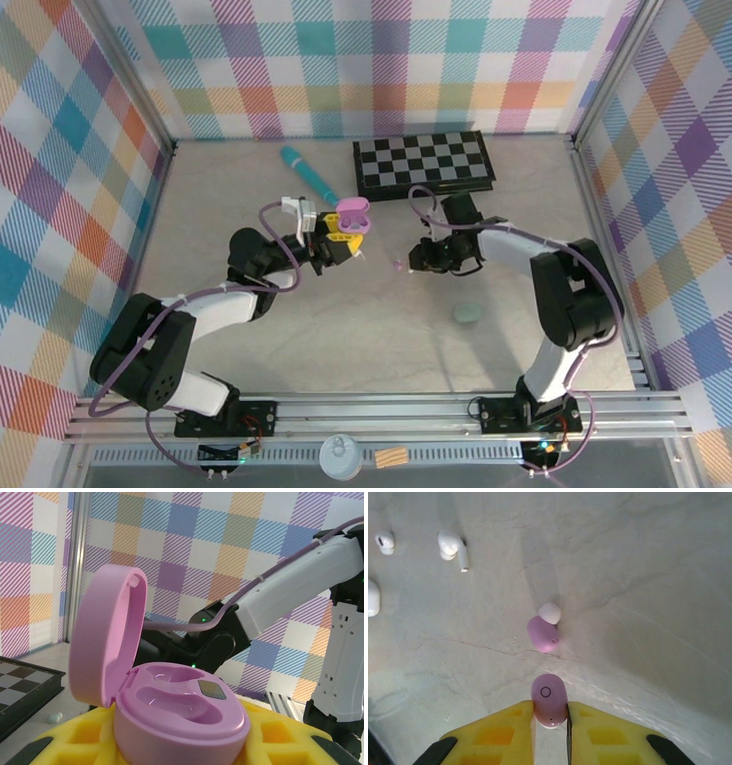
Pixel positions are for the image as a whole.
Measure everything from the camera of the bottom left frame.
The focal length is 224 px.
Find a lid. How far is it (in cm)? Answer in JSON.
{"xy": [107, 641], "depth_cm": 5.7}
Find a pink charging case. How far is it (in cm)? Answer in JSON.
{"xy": [182, 711], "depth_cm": 6.8}
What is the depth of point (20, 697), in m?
0.406
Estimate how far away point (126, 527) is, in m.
0.724
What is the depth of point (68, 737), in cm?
6.1
